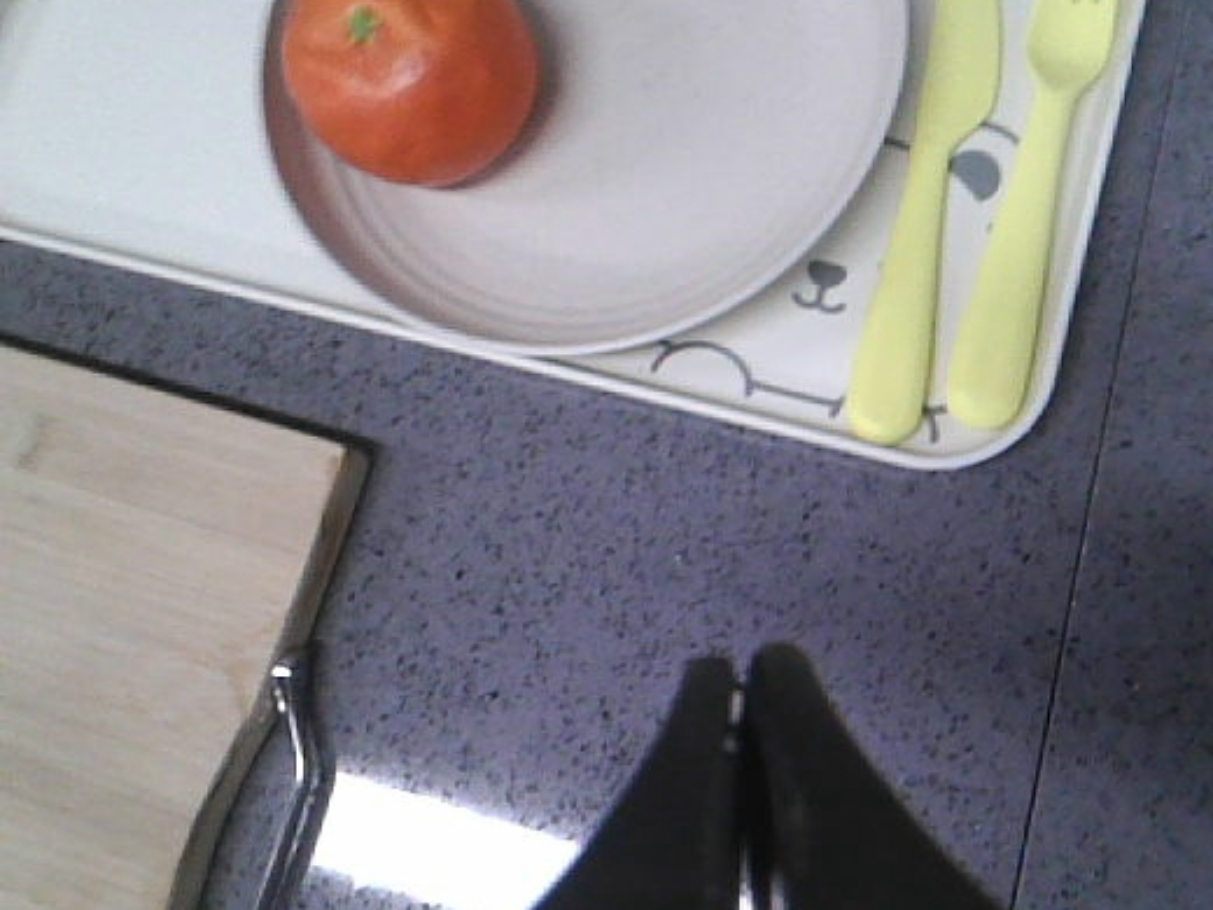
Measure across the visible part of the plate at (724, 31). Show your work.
Physical span ≈ 18.7 cm
Edge pixels: (267, 123), (887, 123)
Apparent span = 887 − 267 = 620 px
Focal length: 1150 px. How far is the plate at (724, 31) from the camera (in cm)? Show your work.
Depth = focal length × physical span / apparent span = 1150 × 18.7 / 620 = 34.7 cm
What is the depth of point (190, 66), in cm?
39.3
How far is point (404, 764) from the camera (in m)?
0.332
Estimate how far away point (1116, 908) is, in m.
0.300
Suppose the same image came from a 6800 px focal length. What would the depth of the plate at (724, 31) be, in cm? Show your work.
Depth = focal length × physical span / apparent span = 6800 × 18.7 / 620 = 205.1 cm
